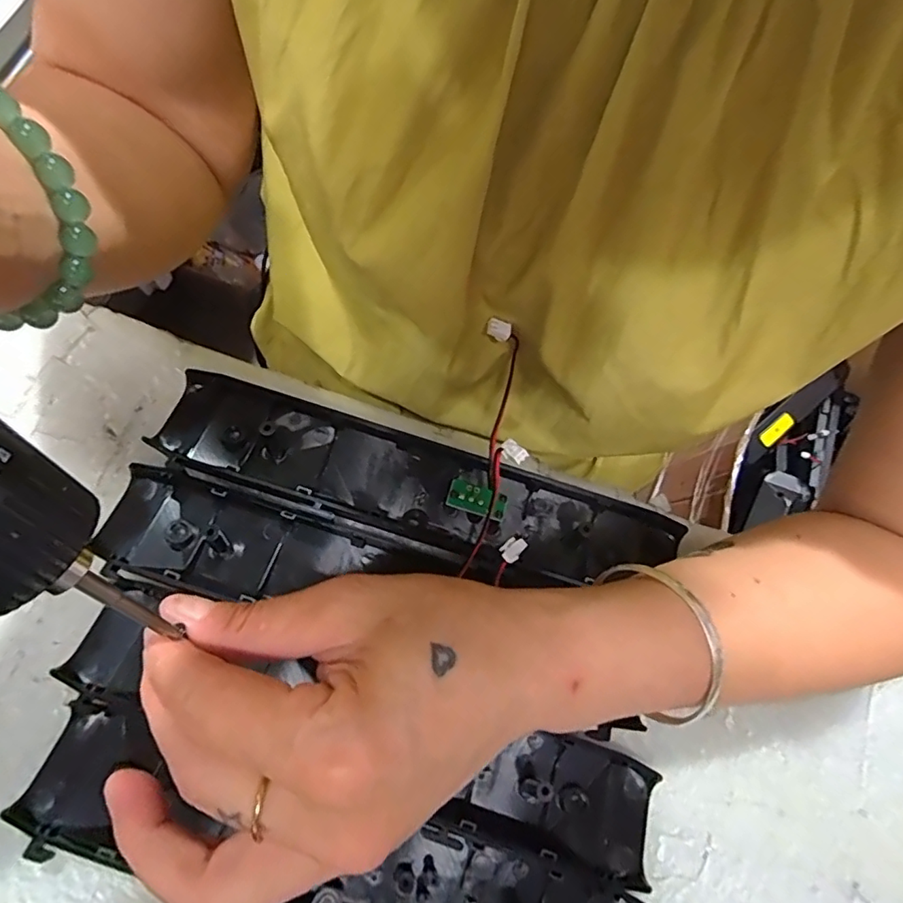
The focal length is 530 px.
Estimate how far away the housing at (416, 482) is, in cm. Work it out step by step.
Edges: (173, 407), (669, 561)
Actual size: about 28.0 cm
Size in the image = sqrt((669 - 173)^2 + (561 - 407)^2) = 519 px
Distance from the camera = focal length * actual size / size in the image = 530 * 28.0 / 519 = 28.6 cm
